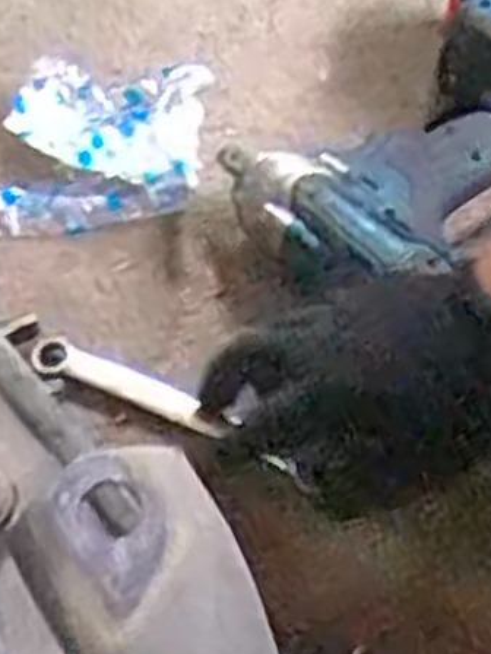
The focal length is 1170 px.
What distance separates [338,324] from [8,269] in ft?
0.61

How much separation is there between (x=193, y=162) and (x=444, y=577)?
0.26m

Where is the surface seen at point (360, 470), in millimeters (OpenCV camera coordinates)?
(54, 68, 570)

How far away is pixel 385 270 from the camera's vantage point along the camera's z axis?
1.888 feet

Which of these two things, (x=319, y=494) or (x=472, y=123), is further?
(x=472, y=123)

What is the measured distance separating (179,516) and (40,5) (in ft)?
1.53

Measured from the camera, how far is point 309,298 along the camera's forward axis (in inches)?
22.62

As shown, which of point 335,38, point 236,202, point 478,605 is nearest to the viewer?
point 478,605

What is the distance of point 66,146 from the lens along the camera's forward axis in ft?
2.15

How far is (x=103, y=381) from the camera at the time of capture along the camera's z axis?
23.53 inches

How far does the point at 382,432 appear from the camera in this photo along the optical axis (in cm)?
57.1

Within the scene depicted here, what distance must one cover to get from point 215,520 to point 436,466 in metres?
0.25

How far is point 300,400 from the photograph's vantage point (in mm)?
572

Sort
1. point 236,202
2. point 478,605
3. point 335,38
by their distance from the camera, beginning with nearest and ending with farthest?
point 478,605, point 236,202, point 335,38

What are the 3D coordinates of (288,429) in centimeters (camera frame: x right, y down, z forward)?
(2.0, 4.9, 57.0)

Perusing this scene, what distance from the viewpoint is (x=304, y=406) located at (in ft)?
1.88

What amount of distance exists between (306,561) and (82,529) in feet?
0.82

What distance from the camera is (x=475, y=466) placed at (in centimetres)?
56.7

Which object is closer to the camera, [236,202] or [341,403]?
[341,403]

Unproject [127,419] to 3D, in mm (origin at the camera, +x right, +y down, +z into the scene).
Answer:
(-59, 47, 587)

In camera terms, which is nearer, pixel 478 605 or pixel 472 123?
pixel 478 605

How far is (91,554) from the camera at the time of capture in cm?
32.7

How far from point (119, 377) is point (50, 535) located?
0.904 feet
